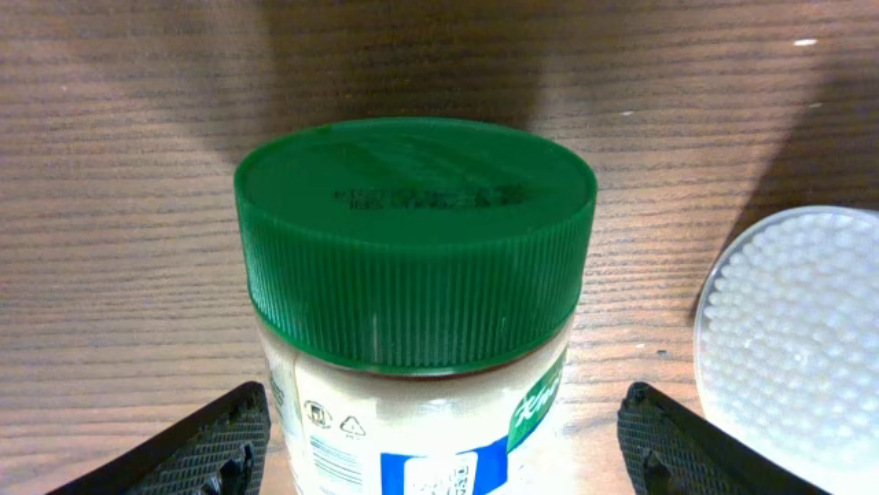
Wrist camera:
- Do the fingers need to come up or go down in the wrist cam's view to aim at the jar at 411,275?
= up
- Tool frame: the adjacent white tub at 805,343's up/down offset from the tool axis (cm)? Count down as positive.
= -0.3
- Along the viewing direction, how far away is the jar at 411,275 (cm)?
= 6.0
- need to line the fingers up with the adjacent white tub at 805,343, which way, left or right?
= right
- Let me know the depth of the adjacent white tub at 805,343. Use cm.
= 11.0
